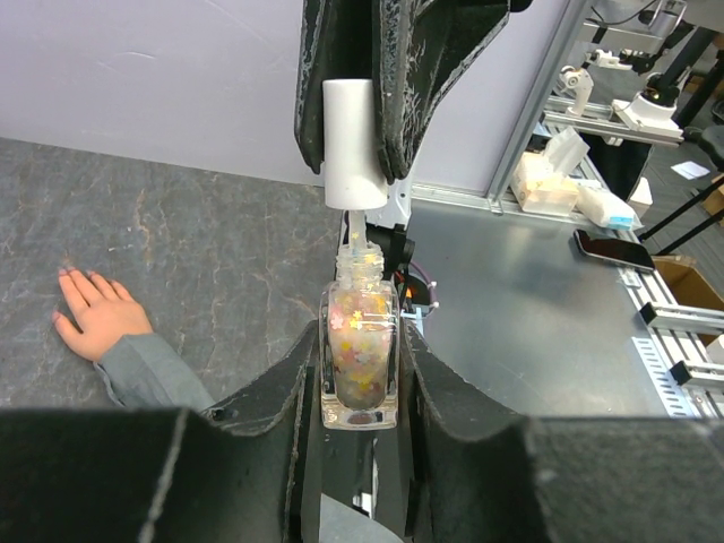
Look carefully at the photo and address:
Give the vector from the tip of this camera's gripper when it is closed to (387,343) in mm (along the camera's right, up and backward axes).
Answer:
(6, 1, 39)

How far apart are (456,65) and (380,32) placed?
0.041 metres

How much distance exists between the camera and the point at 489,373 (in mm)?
592

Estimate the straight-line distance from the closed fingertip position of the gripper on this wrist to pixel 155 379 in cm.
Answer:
38.8

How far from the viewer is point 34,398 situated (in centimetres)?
47.0

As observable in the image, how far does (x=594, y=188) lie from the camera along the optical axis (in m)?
0.907

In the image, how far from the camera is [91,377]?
49.6 cm

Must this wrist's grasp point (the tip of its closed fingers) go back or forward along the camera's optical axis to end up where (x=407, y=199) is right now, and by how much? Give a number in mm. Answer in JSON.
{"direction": "forward", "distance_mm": 366}

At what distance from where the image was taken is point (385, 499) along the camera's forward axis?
0.458 meters

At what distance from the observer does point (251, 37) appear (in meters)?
0.700

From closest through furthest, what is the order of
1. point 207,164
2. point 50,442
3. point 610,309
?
point 50,442
point 610,309
point 207,164

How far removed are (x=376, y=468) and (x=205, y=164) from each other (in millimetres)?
651

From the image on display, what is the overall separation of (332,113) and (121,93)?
0.829m

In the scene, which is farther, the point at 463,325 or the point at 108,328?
the point at 463,325

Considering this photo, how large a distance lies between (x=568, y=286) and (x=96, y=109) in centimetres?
88.1

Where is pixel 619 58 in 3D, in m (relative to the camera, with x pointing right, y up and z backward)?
(0.629, 0.538, -1.098)

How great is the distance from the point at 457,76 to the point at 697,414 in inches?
27.01

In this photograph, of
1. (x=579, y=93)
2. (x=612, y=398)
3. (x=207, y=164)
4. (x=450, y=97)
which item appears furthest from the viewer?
(x=579, y=93)

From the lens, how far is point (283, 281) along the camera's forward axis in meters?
0.648

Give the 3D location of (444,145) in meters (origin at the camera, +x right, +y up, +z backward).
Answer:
(0.142, 0.240, -0.833)

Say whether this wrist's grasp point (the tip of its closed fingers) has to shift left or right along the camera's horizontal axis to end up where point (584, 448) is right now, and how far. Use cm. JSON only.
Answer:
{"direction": "right", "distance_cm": 2.1}

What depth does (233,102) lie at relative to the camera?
0.771m

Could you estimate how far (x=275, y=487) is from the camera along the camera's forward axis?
71mm

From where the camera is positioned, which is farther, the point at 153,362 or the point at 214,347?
the point at 214,347

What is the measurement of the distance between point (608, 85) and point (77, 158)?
133.2 cm

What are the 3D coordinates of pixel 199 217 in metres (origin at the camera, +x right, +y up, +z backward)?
(-0.271, 0.089, -0.711)

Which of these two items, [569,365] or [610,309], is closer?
[569,365]
